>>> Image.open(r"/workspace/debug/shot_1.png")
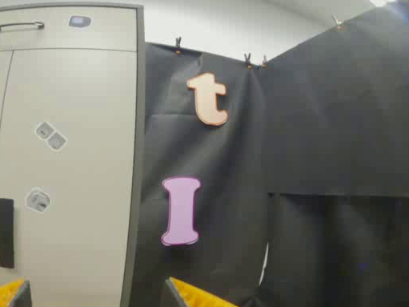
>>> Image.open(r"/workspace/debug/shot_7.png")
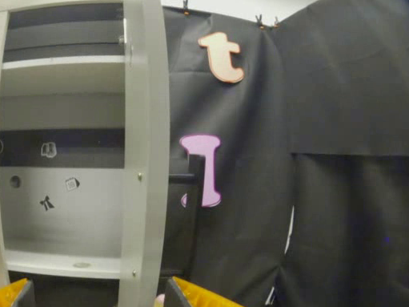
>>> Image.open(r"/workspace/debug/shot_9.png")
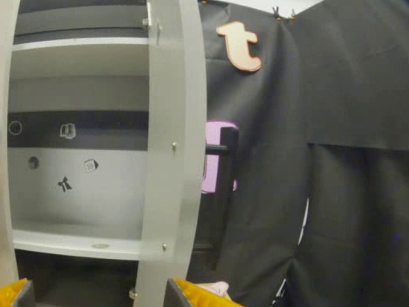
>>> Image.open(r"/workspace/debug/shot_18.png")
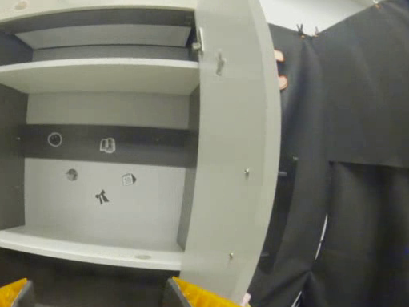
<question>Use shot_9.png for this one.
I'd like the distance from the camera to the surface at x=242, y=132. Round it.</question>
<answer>Looking through the camera, the surface at x=242, y=132 is about 78 centimetres away.</answer>
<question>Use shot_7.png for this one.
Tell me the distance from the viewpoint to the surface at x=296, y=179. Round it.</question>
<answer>The camera sees the surface at x=296, y=179 at a depth of 85 centimetres.</answer>
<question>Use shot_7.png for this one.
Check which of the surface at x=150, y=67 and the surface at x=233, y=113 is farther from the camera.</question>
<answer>Looking at the surface at x=150, y=67 and the surface at x=233, y=113, the one further back is the surface at x=233, y=113.</answer>
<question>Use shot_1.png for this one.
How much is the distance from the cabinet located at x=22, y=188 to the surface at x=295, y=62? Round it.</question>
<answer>The segment joining the cabinet located at x=22, y=188 and the surface at x=295, y=62 has a length of 129 centimetres.</answer>
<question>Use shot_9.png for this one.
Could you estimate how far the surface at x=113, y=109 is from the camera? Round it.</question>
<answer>The estimated depth of the surface at x=113, y=109 from the camera is 56 centimetres.</answer>
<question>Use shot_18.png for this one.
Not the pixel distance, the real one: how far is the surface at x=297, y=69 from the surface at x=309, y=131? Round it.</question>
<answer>The actual distance between the surface at x=297, y=69 and the surface at x=309, y=131 is close to 23 centimetres.</answer>
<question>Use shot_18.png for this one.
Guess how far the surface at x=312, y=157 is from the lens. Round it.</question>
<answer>The scene depth at the surface at x=312, y=157 is 79 centimetres.</answer>
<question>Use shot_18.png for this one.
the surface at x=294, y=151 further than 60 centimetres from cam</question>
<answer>Yes.</answer>
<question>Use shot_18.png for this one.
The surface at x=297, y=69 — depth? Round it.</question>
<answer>The camera sees the surface at x=297, y=69 at a depth of 81 centimetres.</answer>
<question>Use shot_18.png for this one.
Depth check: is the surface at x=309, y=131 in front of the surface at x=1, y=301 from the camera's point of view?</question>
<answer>No.</answer>
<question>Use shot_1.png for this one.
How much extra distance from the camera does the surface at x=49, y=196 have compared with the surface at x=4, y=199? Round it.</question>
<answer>The difference in camera distance, the surface at x=49, y=196 minus the surface at x=4, y=199, is 5 centimetres.</answer>
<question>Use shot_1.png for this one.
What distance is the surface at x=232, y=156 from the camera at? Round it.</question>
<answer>The surface at x=232, y=156 is at a depth of 115 centimetres.</answer>
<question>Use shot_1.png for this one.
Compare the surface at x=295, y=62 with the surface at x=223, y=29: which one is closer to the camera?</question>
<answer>Weighing the surface at x=295, y=62 against the surface at x=223, y=29 for camera distance, the nearer is the surface at x=295, y=62.</answer>
